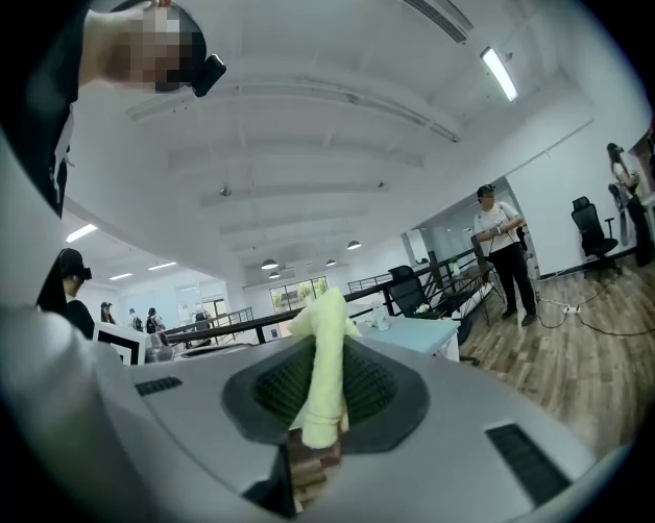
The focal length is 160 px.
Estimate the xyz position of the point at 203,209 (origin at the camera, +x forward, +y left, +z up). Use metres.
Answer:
(3.168, 3.105, 1.272)

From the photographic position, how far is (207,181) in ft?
8.093

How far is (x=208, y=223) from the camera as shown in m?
3.612

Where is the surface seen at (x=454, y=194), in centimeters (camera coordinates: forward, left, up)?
(302.7, -315.1, 164.1)

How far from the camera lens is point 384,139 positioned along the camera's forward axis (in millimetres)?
2656

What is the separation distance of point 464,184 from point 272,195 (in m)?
4.691

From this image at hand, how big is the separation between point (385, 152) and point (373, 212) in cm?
297.2

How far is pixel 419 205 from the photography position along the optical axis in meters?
4.069

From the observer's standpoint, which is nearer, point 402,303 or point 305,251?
point 402,303

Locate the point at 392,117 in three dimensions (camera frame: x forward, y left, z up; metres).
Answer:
(1.863, -1.083, 2.370)

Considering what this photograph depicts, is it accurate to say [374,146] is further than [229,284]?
No

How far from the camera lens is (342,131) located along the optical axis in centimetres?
234.6

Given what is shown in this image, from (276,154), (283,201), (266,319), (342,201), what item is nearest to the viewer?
(266,319)

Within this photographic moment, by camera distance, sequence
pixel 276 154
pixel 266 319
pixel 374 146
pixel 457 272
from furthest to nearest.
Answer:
pixel 374 146
pixel 276 154
pixel 457 272
pixel 266 319

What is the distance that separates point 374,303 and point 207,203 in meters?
4.193

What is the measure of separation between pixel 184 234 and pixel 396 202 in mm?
6097

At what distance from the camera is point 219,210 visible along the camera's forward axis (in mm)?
3501

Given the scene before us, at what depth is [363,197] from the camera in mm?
5001

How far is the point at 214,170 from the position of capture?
2.281 meters

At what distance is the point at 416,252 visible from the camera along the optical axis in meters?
5.041

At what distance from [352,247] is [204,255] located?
483.7cm

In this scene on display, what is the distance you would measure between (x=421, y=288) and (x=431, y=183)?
11.662ft

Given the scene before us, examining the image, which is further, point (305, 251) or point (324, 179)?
point (305, 251)
